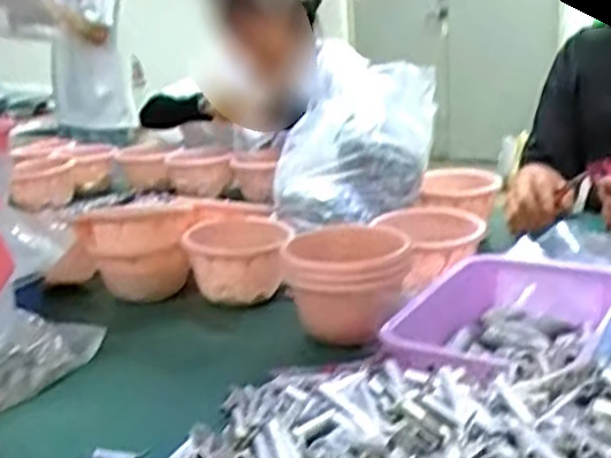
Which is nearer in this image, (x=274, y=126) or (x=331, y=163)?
(x=331, y=163)

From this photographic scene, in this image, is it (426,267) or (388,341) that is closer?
(388,341)

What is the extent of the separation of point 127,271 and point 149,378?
24.4cm

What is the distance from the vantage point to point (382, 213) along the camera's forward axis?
105.0 cm

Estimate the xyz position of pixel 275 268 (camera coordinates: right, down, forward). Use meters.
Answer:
(-0.038, 0.051, 0.973)

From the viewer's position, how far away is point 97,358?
86.4 centimetres

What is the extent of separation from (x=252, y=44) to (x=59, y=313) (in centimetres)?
84.0

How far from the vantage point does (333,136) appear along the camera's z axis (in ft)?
3.720

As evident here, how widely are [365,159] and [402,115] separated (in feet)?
0.314

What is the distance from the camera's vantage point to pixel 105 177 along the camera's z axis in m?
1.677

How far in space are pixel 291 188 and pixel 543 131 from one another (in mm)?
494

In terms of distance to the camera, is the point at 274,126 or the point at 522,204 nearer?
the point at 522,204

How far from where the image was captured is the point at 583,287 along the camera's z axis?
85.8 centimetres

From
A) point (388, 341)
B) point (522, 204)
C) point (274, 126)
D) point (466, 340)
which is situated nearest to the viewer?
point (388, 341)

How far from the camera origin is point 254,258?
0.951m

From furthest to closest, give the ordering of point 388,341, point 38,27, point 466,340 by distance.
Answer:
1. point 38,27
2. point 466,340
3. point 388,341

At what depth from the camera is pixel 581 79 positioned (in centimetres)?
130.1

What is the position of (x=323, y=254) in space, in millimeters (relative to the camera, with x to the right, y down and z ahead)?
(22, 31, 917)

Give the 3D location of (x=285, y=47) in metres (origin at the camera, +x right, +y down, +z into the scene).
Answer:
(-0.043, -0.402, 1.691)

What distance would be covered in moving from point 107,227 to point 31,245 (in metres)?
0.256

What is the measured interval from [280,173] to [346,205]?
0.174 metres

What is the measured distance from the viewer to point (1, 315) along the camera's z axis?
0.715 metres

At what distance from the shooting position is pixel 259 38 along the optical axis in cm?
164.5
